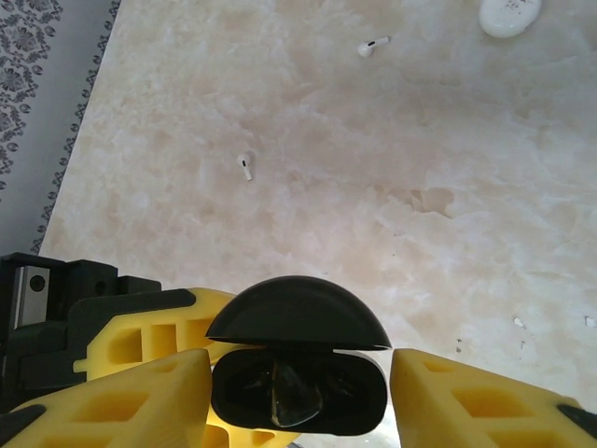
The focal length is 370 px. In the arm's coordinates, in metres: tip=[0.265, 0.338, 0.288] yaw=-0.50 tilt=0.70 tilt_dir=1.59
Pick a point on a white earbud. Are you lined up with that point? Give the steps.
White earbud: pixel (366, 49)
Going straight down, the gripper lands at: (301, 366)
Error right in the picture ≈ -0.033 m (measured parallel to the ground, though from here the point appears right of the landing spot)
Error up in the picture ≈ 0.261 m
Picture right, in the arm's axes = (cos(yaw), sin(yaw)) = (cos(-0.50), sin(-0.50)) = (0.878, -0.479)
Picture up, in the arm's axes = (-sin(yaw), cos(yaw)) = (0.479, 0.878)
Move = error right * picture right + error up * picture up = -0.033 * (0.878, -0.479) + 0.261 * (0.479, 0.878) = (0.096, 0.245) m
New position = tip + move = (0.265, 0.338) + (0.096, 0.245) = (0.361, 0.583) m
Distance to move = sqrt(0.096^2 + 0.245^2) = 0.263 m
Lined up (within 0.02 m)? 0.263 >= 0.02, so no
